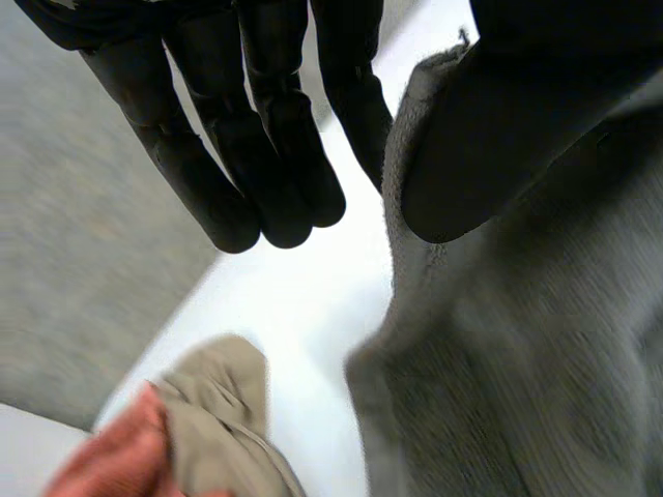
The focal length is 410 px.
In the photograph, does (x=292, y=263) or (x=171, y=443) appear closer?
(x=171, y=443)

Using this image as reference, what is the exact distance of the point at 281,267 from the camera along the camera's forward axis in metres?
0.459

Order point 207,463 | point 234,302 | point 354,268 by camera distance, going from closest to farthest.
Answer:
point 207,463, point 354,268, point 234,302

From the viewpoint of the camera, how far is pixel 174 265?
58.6 cm

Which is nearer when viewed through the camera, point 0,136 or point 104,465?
point 104,465

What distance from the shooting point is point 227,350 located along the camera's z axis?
14.69 inches

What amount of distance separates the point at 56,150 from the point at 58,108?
50 mm

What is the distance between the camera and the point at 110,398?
1.919 feet

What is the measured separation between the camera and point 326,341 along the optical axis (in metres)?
0.339

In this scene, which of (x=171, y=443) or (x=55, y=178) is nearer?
(x=171, y=443)

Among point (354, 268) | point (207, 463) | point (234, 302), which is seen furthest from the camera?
point (234, 302)

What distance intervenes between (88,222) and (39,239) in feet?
0.189

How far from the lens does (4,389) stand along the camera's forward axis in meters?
0.516

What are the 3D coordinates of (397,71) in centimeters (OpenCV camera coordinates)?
(9.0, -25.0, 56.1)

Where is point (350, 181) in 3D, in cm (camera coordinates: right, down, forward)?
(2.1, -8.2, 47.7)

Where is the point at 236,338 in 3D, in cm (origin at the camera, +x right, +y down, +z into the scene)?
(-9.2, 8.3, 39.3)

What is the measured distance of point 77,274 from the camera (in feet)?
1.734

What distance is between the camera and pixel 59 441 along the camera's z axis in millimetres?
520

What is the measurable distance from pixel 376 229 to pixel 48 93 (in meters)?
0.412

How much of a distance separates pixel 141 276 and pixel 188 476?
0.360m

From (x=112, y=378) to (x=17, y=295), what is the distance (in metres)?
0.169

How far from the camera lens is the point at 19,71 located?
0.450 meters

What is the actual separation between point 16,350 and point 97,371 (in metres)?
0.101
